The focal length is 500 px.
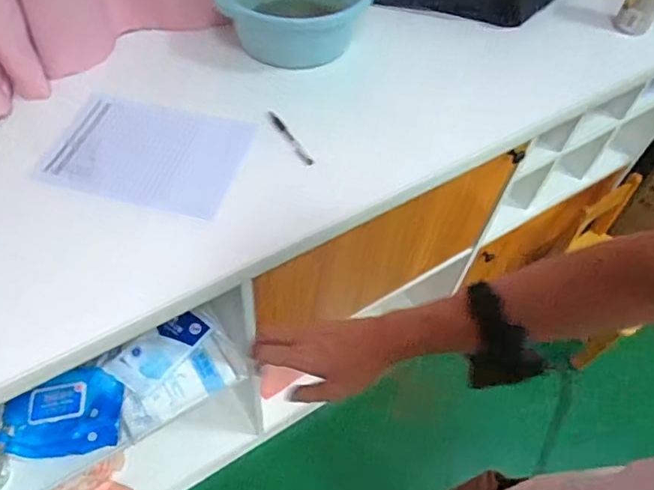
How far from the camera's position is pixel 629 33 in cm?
114.0

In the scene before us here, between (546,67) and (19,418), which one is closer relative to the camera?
(19,418)

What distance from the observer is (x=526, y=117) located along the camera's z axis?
125.6 centimetres

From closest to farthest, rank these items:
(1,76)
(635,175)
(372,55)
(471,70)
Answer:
(1,76) < (372,55) < (471,70) < (635,175)

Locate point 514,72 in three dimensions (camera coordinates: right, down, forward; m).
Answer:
(0.423, -0.394, 1.185)

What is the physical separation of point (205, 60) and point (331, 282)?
2.007 ft

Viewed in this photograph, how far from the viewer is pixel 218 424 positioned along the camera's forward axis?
4.391 feet

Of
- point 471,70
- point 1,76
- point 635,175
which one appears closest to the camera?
point 1,76

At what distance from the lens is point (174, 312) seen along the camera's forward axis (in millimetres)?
639

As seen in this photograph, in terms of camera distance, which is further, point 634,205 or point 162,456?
point 634,205

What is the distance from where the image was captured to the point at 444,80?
45.84 inches

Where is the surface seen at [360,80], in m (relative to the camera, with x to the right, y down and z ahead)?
(0.069, -0.352, 1.086)

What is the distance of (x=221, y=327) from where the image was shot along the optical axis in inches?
39.49

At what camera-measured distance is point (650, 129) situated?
151.0 centimetres

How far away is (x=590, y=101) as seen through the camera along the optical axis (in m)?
1.228

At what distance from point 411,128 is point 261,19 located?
0.511m

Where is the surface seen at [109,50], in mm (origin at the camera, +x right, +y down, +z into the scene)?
(-432, -387, 967)

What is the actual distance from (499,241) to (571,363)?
87.8cm

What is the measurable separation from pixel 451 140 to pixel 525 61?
23.3cm

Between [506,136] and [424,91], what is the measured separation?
0.261 metres

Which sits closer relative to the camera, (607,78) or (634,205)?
(607,78)

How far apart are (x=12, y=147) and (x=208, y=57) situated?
0.392m

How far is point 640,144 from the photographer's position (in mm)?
1537
